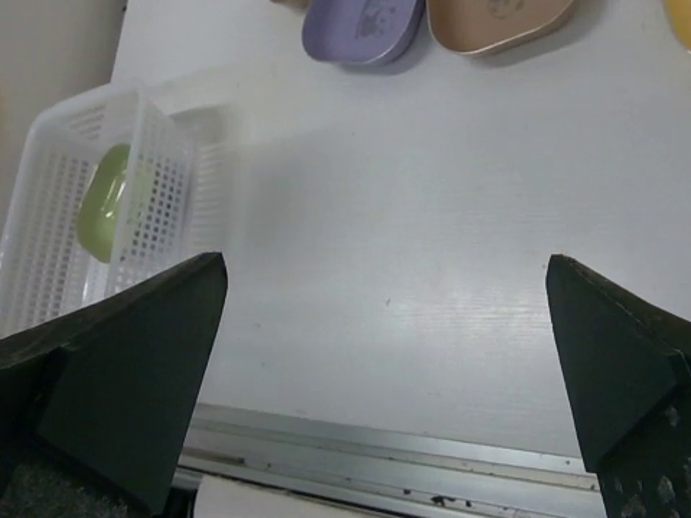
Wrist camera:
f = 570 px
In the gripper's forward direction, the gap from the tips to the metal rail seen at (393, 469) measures 4.7cm.
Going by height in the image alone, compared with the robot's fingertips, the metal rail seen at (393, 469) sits lower.
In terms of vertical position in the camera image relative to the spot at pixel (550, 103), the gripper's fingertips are further down.
